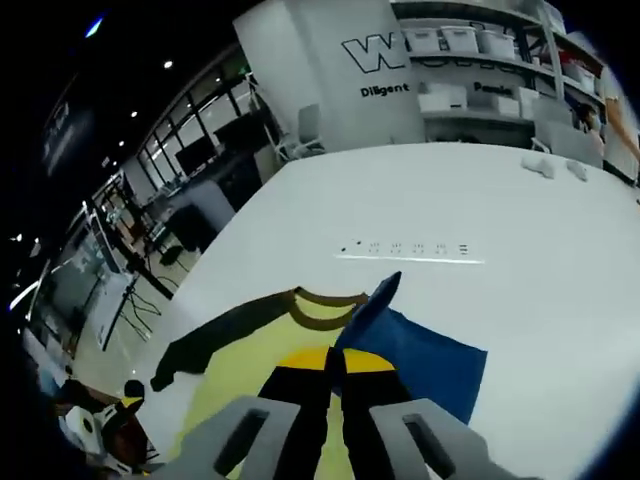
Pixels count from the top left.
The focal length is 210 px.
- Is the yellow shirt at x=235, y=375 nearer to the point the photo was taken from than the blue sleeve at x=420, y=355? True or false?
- False.
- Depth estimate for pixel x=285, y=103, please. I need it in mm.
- 1857 mm.
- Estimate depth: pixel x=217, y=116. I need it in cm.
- 281.2 cm.
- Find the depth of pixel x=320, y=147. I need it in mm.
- 1831 mm.
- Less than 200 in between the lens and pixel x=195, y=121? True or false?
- True.
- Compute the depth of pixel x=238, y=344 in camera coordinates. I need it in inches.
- 12.6 in.
